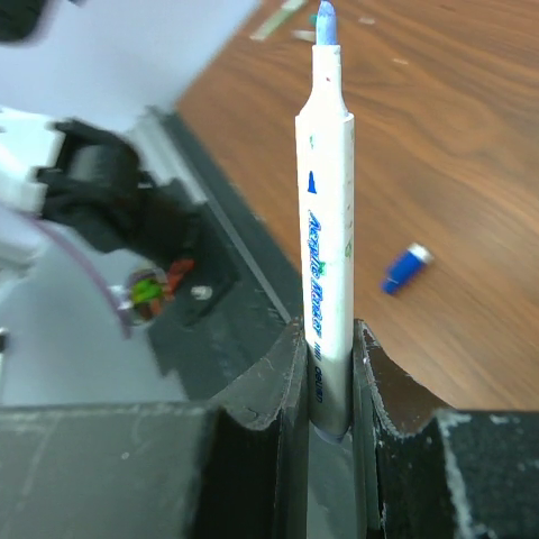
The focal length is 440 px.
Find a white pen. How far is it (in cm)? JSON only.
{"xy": [325, 122], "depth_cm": 8.7}
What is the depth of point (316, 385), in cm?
11.6
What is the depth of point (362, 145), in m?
0.386
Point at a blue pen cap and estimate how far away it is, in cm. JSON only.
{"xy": [414, 257], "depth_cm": 30.0}
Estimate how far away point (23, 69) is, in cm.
54.0
